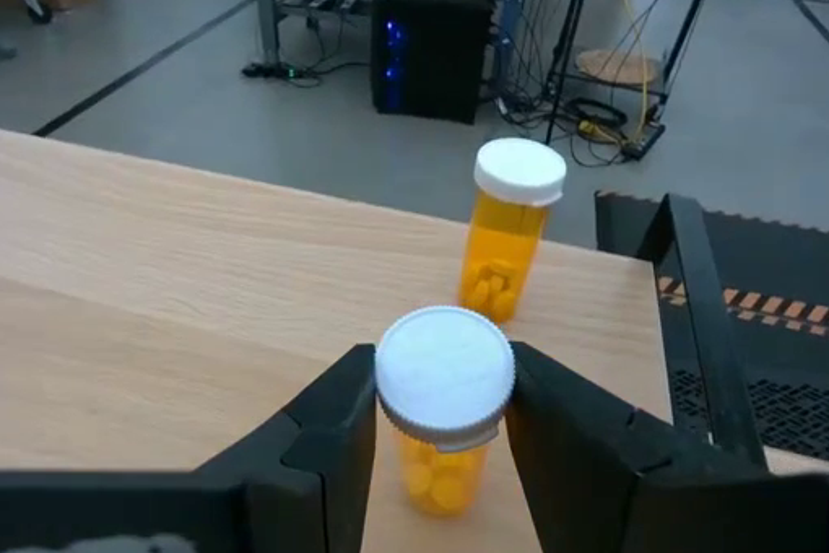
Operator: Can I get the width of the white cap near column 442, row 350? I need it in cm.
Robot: 2.5cm
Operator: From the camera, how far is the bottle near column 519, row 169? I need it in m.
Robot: 0.153m
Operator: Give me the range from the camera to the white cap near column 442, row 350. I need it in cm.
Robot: 9.6cm
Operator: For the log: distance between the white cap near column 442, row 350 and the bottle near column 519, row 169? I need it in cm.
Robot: 7.7cm
